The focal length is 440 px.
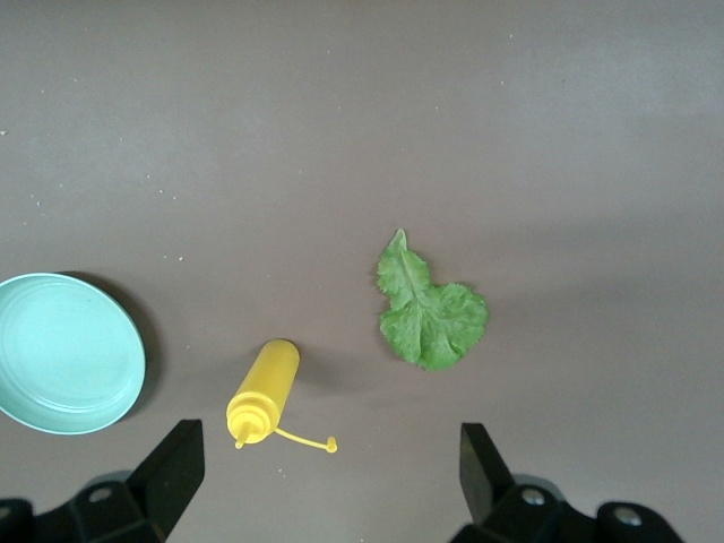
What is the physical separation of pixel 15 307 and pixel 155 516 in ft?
1.695

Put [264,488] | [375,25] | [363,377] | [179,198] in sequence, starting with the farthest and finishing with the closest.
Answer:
1. [264,488]
2. [363,377]
3. [179,198]
4. [375,25]

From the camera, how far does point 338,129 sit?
469 millimetres

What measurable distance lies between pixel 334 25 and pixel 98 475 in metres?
0.614

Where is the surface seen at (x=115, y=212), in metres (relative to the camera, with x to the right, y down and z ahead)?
(-0.278, -0.068, 0.485)

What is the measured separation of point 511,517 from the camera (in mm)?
97

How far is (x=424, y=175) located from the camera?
0.481 metres

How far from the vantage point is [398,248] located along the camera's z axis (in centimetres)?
49.4

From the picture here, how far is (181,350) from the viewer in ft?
1.715

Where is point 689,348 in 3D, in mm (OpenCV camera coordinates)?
(398, 93, 531)

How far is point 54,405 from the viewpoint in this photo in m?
0.528

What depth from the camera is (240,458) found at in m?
0.557

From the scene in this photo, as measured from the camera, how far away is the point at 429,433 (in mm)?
552

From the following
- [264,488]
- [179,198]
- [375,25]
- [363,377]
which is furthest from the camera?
[264,488]

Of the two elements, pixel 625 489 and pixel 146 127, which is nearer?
pixel 146 127

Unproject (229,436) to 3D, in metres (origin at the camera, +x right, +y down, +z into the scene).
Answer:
(-0.171, 0.205, 0.550)

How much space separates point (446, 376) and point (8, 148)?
1.817ft

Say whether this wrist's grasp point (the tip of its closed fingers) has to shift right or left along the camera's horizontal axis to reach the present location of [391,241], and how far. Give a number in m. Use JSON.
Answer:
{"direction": "right", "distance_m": 0.041}

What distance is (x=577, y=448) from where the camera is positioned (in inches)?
22.06

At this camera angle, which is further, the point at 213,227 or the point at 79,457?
the point at 79,457

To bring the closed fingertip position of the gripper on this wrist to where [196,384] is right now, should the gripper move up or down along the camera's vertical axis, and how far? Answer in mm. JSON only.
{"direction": "down", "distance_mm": 76}

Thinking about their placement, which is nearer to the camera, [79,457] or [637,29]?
[637,29]

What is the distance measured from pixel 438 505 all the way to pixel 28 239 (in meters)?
0.596

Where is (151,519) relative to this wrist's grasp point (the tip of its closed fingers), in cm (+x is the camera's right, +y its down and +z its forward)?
(-4.5, 0.5, -5.0)

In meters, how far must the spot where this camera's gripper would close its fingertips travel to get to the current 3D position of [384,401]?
0.391

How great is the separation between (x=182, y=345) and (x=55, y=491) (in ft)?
0.895

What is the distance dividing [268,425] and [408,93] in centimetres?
35.9
